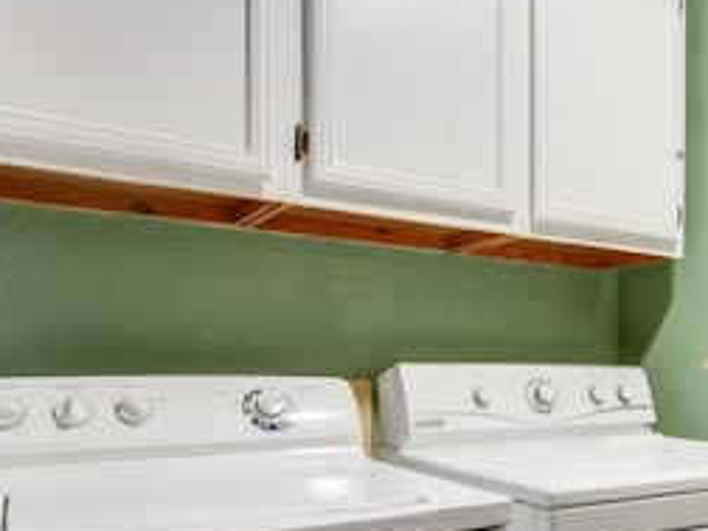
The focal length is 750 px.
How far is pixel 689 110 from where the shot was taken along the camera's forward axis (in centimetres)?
209

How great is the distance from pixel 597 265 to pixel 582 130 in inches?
22.3

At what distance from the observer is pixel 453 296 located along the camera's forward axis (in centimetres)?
205

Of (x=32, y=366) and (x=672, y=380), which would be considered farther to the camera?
(x=672, y=380)

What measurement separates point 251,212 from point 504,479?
83 cm

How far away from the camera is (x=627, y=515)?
3.71 ft

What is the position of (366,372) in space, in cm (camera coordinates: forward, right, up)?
(191, 4, -28)

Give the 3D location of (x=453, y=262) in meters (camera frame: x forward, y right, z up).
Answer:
(2.06, 0.28, 0.00)

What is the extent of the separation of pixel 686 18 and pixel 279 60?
4.10 ft

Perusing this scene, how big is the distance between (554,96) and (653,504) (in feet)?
3.36

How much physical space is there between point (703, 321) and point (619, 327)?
0.36 metres

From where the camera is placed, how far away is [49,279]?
1700mm

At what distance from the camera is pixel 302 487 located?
1.27 metres

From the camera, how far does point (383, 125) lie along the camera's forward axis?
63.2 inches

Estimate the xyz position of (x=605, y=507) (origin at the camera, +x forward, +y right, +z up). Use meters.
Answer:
(1.12, 0.41, -0.39)

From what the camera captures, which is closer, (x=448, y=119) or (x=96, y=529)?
(x=96, y=529)

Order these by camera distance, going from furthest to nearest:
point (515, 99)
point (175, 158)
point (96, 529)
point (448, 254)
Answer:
1. point (448, 254)
2. point (515, 99)
3. point (175, 158)
4. point (96, 529)

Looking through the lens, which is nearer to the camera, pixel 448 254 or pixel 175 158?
pixel 175 158

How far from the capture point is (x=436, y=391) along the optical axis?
5.62 ft

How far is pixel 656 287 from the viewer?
2149mm

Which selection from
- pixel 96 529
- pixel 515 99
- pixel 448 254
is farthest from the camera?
pixel 448 254

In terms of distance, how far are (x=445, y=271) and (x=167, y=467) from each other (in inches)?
36.0

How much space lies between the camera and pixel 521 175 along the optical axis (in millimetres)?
1733
